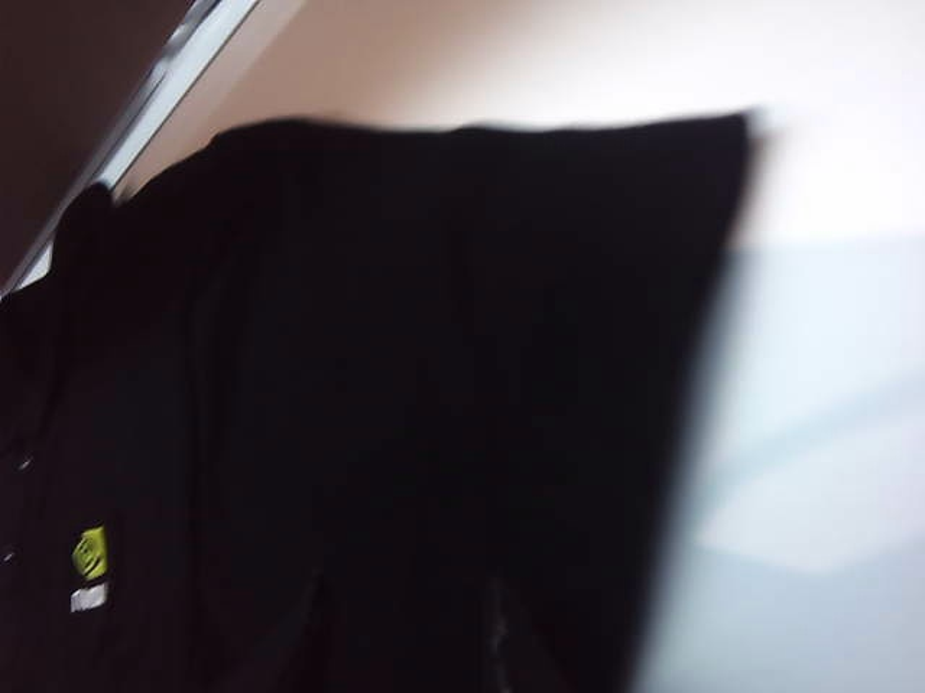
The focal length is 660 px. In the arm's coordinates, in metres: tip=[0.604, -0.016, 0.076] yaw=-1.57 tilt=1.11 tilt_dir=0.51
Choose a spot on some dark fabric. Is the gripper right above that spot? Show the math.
Dark fabric: pixel (354, 374)
Going straight down, the gripper lands at: (521, 600)
Gap right in the image: about -0.052 m
Gap up in the image: about 0.050 m
Image right, in the arm's axes = (cos(yaw), sin(yaw)) = (cos(-1.57), sin(-1.57)) = (0.001, -1.000)
Image up, in the arm's axes = (-sin(yaw), cos(yaw)) = (1.000, 0.001)
Move = gap right * image right + gap up * image up = -0.052 * (0.001, -1.000) + 0.050 * (1.000, 0.001) = (0.050, 0.052) m
New position = tip + move = (0.604, -0.016) + (0.050, 0.052) = (0.654, 0.036) m
Distance to move = sqrt(0.050^2 + 0.052^2) = 0.072 m
Lined up (within 0.02 m)? 0.072 >= 0.02, so no
